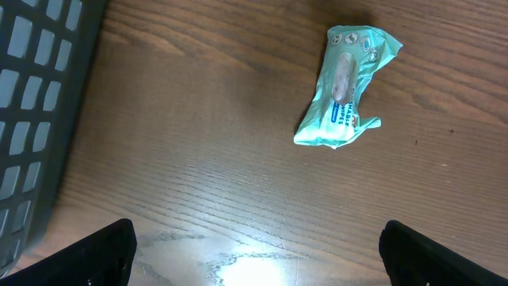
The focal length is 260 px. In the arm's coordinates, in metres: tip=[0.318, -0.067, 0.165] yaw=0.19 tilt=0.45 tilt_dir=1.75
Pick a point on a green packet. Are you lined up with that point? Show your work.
Green packet: at (362, 48)
Spot straight below the gripper: (253, 174)
Error right in the picture ~ 0.093 m
Error up in the picture ~ 0.117 m
Picture right, in the arm's axes = (cos(yaw), sin(yaw)) = (cos(0.19), sin(0.19)) = (0.982, 0.189)
Picture up, in the arm's axes = (-sin(yaw), cos(yaw)) = (-0.189, 0.982)
Move = error right * picture right + error up * picture up = 0.093 * (0.982, 0.189) + 0.117 * (-0.189, 0.982) = (0.069, 0.132) m
New position = tip + move = (0.318, -0.067) + (0.069, 0.132) = (0.387, 0.065) m
Length of the move = sqrt(0.069**2 + 0.132**2) = 0.149 m
Lined up (within 0.02 m)? 0.149 >= 0.02, so no
